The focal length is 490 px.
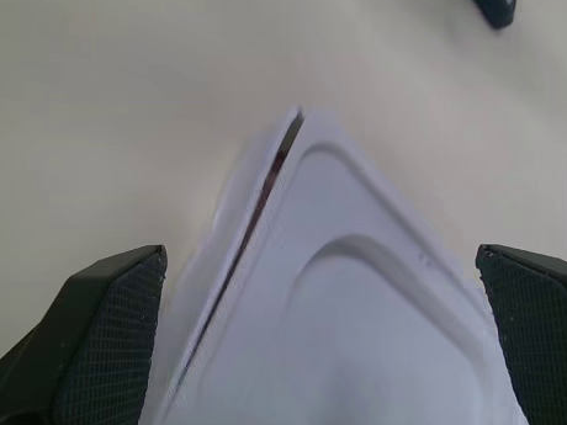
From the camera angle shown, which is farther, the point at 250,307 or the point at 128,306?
the point at 250,307

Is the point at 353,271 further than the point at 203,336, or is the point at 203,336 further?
the point at 353,271

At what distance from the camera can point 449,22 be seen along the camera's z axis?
23.6 cm

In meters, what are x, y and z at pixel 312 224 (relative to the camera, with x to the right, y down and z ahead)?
(0.008, 0.003, 0.134)

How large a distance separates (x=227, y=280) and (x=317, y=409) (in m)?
0.040

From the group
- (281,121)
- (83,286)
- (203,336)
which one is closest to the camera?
(83,286)

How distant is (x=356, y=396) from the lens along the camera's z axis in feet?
0.429

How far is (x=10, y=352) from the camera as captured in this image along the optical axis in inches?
2.47

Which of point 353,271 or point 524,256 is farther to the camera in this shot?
point 353,271

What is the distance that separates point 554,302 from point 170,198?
8.3 centimetres

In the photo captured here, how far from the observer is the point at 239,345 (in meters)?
0.109

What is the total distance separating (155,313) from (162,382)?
0.61 inches

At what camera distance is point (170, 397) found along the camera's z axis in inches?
3.72

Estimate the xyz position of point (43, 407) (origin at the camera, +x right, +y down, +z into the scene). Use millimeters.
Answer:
(-27, 22, 54)

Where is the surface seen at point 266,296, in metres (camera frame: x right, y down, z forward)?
(-0.004, 0.021, 0.119)

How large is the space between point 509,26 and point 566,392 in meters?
0.263

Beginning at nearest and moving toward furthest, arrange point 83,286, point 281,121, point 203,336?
point 83,286
point 203,336
point 281,121

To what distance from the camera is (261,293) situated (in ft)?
0.388

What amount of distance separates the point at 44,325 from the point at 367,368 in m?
0.095

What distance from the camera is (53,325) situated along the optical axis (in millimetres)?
65

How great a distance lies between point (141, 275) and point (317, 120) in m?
0.079

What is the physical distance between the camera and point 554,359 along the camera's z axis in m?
0.074

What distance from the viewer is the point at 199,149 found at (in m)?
0.126
